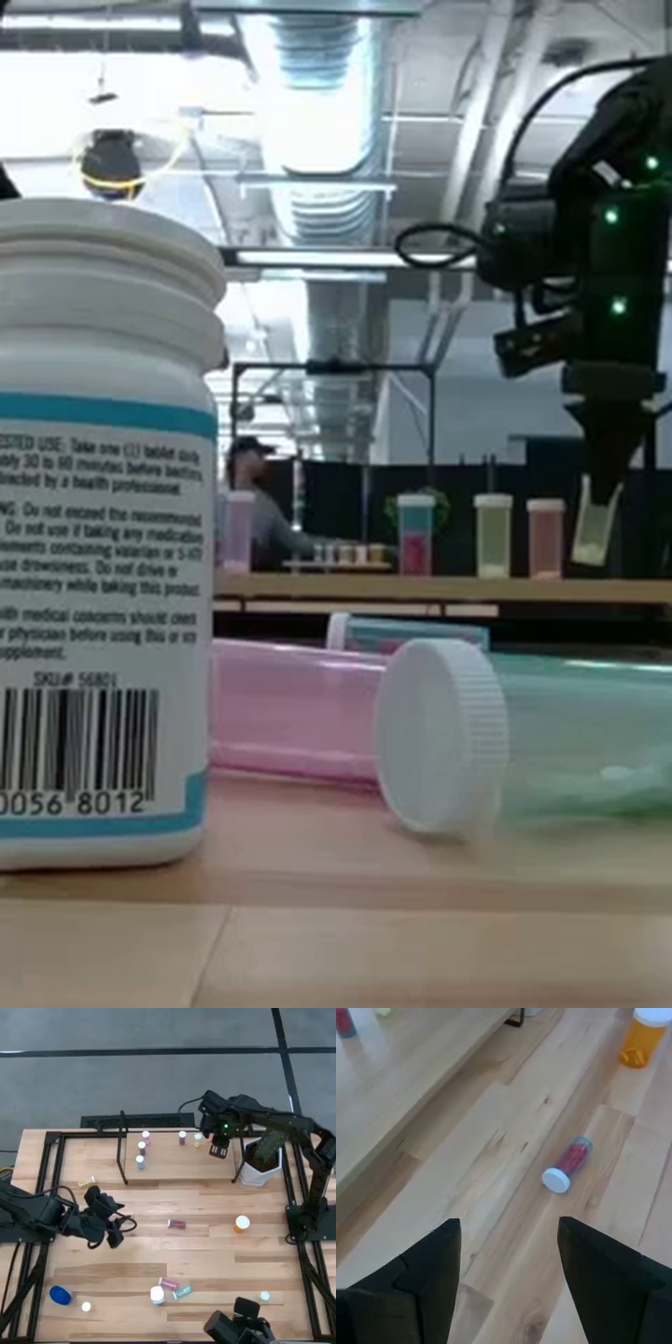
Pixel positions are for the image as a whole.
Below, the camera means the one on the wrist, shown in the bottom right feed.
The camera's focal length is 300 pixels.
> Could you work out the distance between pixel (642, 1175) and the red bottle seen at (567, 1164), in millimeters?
83 millimeters.
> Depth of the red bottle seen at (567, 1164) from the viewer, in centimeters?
30.1 centimeters.
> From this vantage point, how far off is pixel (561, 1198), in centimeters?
30.0 centimeters.
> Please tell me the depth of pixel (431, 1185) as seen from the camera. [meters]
0.300 meters.
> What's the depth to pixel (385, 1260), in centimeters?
25.6 centimeters.
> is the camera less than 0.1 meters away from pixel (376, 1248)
Nope.
